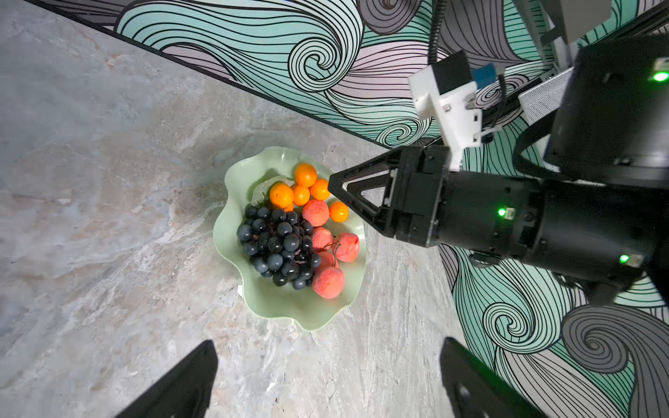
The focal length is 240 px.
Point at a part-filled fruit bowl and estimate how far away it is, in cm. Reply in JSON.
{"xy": [300, 283], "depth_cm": 30.8}
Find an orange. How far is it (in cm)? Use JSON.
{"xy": [305, 171], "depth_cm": 33.4}
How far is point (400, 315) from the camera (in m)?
0.47
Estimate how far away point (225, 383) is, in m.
0.26
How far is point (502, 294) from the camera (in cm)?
61.3
